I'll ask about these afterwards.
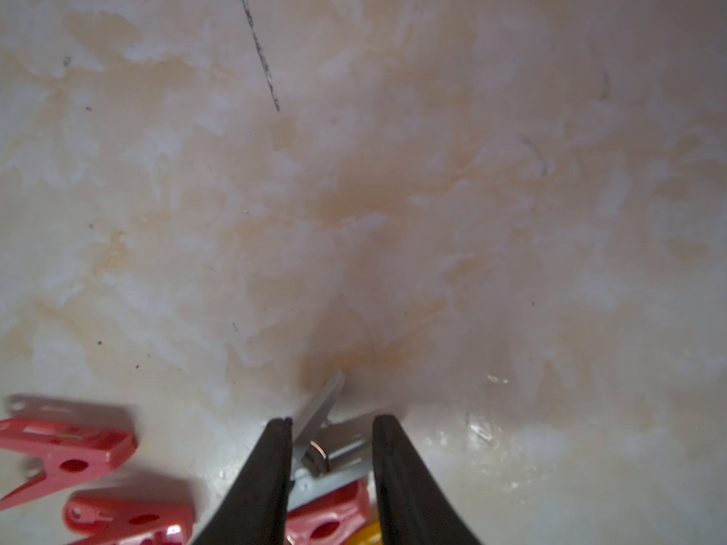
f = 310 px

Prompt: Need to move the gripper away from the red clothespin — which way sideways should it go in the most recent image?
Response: Right.

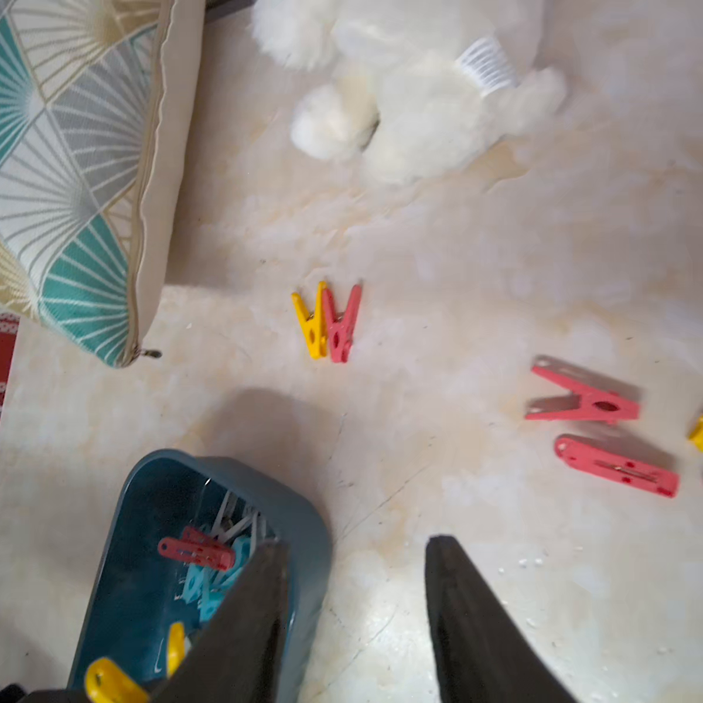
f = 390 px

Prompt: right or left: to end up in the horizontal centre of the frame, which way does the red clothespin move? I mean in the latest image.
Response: Left.

